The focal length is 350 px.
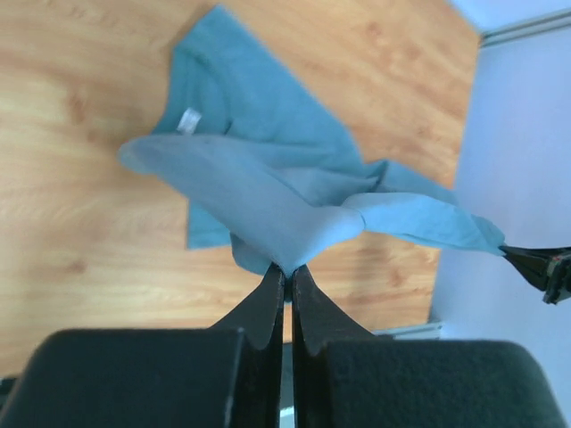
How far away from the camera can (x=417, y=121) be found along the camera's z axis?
2.350 ft

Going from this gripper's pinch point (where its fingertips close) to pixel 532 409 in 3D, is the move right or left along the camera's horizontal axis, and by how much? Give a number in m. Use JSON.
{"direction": "right", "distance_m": 0.022}

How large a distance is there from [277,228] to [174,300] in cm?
34.3

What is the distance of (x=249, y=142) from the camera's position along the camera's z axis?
469mm

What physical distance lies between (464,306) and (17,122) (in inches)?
36.18

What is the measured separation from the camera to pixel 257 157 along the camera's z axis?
0.476m

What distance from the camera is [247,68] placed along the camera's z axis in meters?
0.465

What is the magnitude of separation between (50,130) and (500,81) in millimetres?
931

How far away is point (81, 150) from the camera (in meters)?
0.364

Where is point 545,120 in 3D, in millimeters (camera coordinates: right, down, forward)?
(559, -211, 757)

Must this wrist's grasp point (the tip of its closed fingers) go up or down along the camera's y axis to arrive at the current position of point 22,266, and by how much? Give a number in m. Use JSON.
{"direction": "down", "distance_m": 0.030}

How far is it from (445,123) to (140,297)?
2.337 ft

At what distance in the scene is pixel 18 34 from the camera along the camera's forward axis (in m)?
0.321

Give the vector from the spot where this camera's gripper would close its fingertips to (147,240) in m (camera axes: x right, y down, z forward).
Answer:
(-0.172, 0.008, 0.269)

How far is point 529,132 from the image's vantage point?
77.8 cm

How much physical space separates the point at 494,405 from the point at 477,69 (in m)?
1.049

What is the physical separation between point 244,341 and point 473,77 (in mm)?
973

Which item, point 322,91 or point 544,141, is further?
point 544,141

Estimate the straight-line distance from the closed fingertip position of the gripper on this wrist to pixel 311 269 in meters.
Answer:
0.448

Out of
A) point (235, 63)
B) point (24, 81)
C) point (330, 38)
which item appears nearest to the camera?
point (24, 81)

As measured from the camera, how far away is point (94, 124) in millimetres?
368

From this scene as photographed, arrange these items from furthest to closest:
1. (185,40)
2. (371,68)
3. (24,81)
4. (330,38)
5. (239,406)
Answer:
(371,68), (330,38), (185,40), (24,81), (239,406)

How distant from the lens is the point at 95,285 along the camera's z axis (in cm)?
38.9

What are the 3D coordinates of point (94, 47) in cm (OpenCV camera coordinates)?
(-20.6, -17.6, 35.8)

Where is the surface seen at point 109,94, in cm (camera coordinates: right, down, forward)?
(-19.7, -13.2, 37.3)

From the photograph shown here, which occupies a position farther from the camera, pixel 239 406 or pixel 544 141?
pixel 544 141
